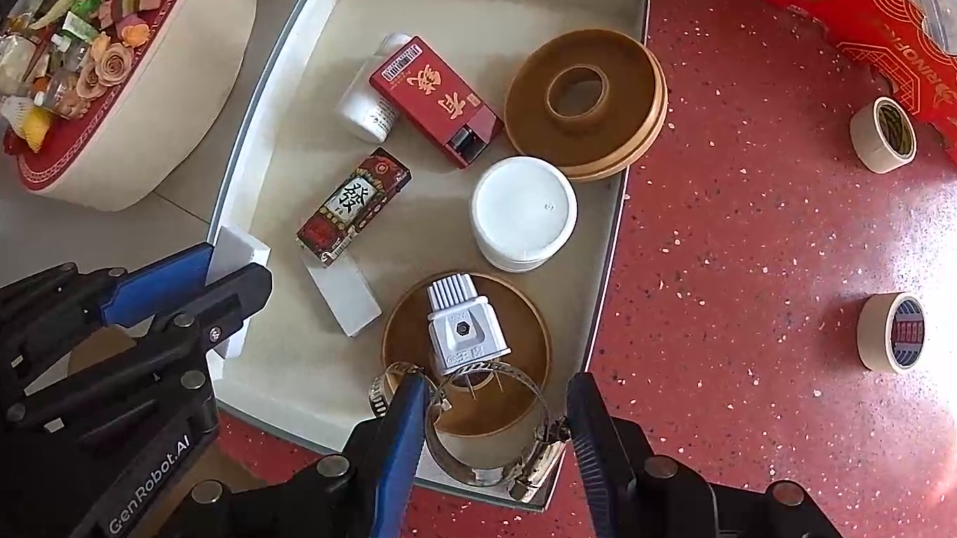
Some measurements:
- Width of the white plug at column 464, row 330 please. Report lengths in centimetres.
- roughly 3.0 centimetres
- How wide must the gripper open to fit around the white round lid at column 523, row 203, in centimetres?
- roughly 3.8 centimetres
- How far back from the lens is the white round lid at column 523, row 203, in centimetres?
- roughly 15.6 centimetres
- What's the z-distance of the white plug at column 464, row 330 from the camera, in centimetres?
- roughly 19.1 centimetres
